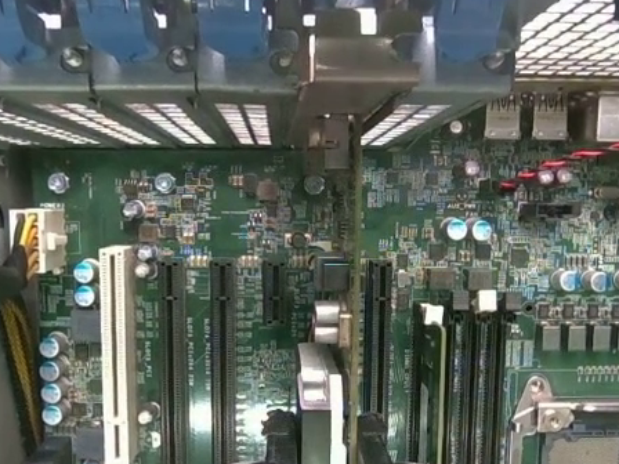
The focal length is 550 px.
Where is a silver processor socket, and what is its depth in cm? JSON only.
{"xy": [604, 443], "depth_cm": 22.4}
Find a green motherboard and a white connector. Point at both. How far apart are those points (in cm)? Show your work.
Green motherboard: pixel (265, 229), depth ~ 21.6 cm
White connector: pixel (116, 355), depth ~ 20.8 cm
Difference in the image plane ~ 7.5 cm
Depth difference = 21.6 - 20.8 = 0.8 cm
Straight-line distance = sqrt(difference in the image plane**2 + depth difference**2) = sqrt(7.5**2 + 0.8**2) = 7.5 cm
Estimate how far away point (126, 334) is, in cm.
20.9
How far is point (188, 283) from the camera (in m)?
0.217
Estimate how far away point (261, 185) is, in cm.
21.5
